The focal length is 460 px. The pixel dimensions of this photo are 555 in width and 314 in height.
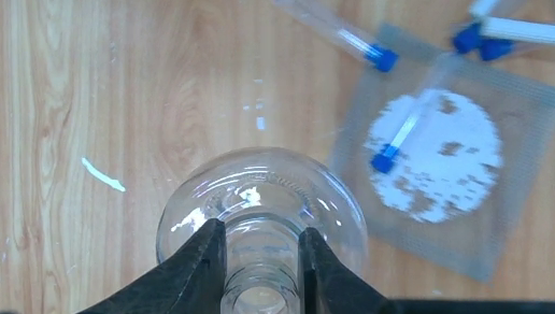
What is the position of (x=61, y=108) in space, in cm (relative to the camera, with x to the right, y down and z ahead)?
(-13.6, -3.1, 29.3)

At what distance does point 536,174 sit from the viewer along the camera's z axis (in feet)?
0.95

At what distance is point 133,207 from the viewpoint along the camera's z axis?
296 mm

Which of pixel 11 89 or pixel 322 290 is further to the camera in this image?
pixel 11 89

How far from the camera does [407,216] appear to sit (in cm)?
29.2

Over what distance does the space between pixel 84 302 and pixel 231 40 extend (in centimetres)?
19.6

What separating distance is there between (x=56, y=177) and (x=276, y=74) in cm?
15.6

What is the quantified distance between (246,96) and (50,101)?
0.12 metres

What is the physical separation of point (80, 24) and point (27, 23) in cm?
3.3

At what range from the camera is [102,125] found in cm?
29.3

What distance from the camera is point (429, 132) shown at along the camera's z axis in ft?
0.95

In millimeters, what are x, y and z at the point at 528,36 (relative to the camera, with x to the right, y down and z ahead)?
(143, -68, 262)

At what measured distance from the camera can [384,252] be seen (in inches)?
11.63

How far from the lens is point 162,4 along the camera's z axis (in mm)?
288

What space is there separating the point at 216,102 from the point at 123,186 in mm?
81

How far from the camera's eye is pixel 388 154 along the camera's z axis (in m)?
0.28

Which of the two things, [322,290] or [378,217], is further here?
[378,217]

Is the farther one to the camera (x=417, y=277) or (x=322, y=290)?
(x=417, y=277)

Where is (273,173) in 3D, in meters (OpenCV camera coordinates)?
(-0.001, 0.006, 0.163)

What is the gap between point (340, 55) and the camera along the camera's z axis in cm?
28.8

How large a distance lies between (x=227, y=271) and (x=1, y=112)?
0.23 m
